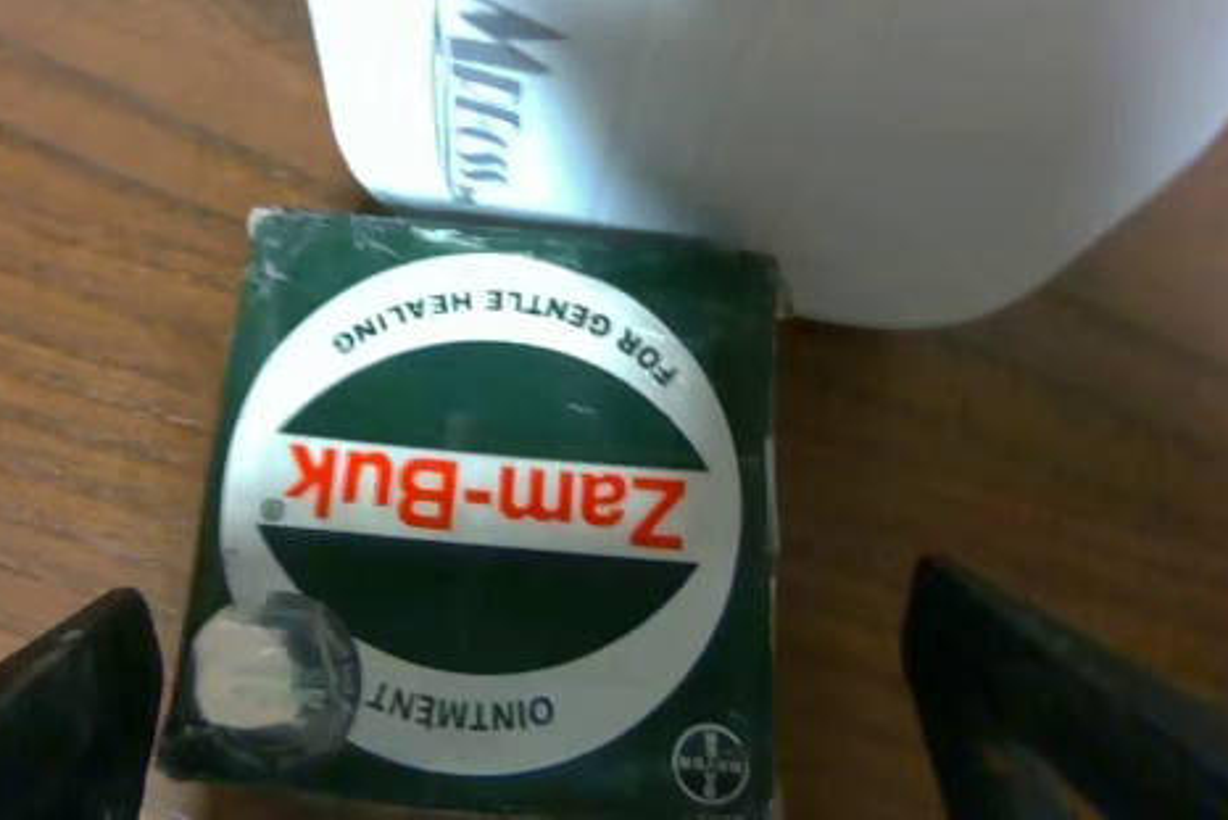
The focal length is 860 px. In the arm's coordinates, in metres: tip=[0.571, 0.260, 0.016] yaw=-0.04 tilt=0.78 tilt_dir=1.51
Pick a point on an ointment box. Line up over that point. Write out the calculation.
Ointment box: at (499, 528)
Spot straight below the gripper: (509, 655)
Error right in the image ≈ -0.002 m
Error up in the image ≈ 0.013 m
Image right, in the arm's axes = (cos(yaw), sin(yaw)) = (cos(-0.04), sin(-0.04)) = (0.999, -0.040)
Image up, in the arm's axes = (-sin(yaw), cos(yaw)) = (0.040, 0.999)
Move = error right · image right + error up · image up = -0.002 · (0.999, -0.040) + 0.013 · (0.040, 0.999) = (-0.001, 0.013) m
Target = tip + move = (0.571, 0.260) + (-0.001, 0.013) = (0.570, 0.273) m
Length of the move = √((-0.001)² + 0.013²) = 0.013 m
Lined up before moving (within 0.02 m)? 0.013 < 0.02, so yes
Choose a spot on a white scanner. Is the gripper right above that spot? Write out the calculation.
White scanner: at (834, 54)
Spot straight below the gripper: (509, 655)
Error right in the image ≈ 0.029 m
Error up in the image ≈ 0.052 m
Image right, in the arm's axes = (cos(yaw), sin(yaw)) = (cos(-0.04), sin(-0.04)) = (0.999, -0.040)
Image up, in the arm's axes = (-sin(yaw), cos(yaw)) = (0.040, 0.999)
Move = error right · image right + error up · image up = 0.029 · (0.999, -0.040) + 0.052 · (0.040, 0.999) = (0.031, 0.051) m
Target = tip + move = (0.571, 0.260) + (0.031, 0.051) = (0.602, 0.311) m
Length of the move = √(0.031² + 0.051²) = 0.060 m
Lined up (within 0.02 m)? 0.060 ≥ 0.02, so no
